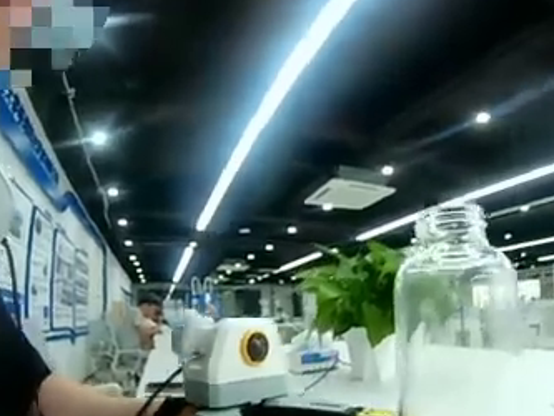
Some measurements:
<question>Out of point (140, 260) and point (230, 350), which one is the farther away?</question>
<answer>Point (140, 260)</answer>
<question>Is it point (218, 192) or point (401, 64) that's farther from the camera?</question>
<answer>Point (218, 192)</answer>
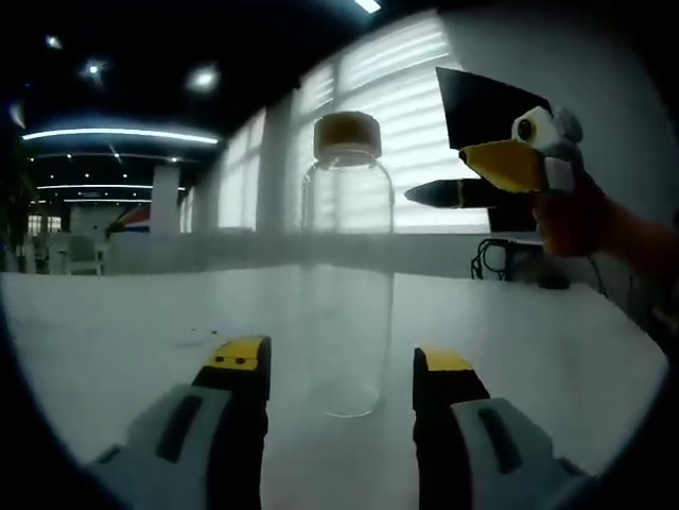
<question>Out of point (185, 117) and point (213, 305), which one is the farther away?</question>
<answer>Point (185, 117)</answer>
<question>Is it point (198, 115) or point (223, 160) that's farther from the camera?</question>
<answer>Point (223, 160)</answer>
